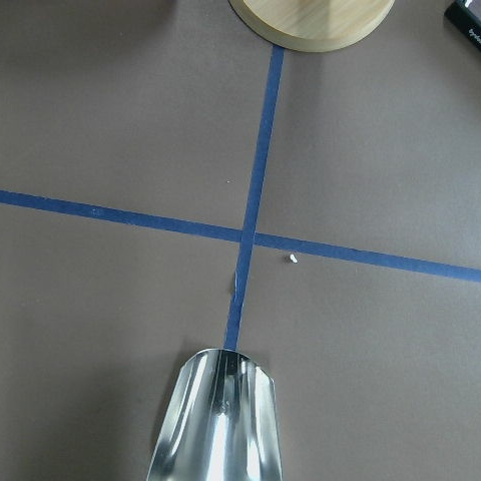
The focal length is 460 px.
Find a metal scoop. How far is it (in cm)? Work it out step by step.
Location: (218, 433)
Endpoints: (165, 414), (276, 414)
Size in pixels = 276 - 165 = 111 px
Real size ≈ 8.3 cm
Distance = focal length * real size / size in pixels = 460 * 8.3 / 111 = 34.4 cm
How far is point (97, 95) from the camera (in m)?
0.367
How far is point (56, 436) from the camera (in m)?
0.351
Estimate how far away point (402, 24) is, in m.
0.384
